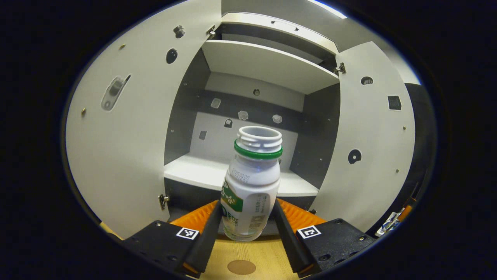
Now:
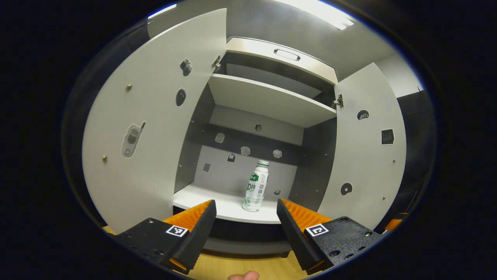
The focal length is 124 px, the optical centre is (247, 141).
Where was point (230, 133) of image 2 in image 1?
[226, 98]
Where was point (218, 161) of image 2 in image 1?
[215, 128]
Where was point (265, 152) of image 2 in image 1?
[264, 116]
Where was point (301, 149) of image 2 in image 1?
[302, 115]
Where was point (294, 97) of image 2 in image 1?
[293, 58]
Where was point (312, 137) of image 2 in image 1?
[314, 103]
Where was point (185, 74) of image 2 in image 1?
[177, 36]
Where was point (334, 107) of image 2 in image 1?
[336, 73]
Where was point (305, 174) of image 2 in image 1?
[307, 141]
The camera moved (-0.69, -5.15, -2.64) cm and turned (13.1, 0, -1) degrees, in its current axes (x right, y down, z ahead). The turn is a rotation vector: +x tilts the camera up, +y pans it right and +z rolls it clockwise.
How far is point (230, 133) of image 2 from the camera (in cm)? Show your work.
In image 1: (226, 98)
Lens distortion: too large to triangulate
Depth by eye ≈ 58.6 cm
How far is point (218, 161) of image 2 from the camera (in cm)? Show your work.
In image 1: (215, 128)
Lens distortion: small
Corrected for the turn = (215, 128) rotated by (-13.1, 0, 1) degrees = (215, 156)
Parallax in y = 156 - 161 = -5 px, too small to triangulate
Depth by eye ≈ 56.1 cm
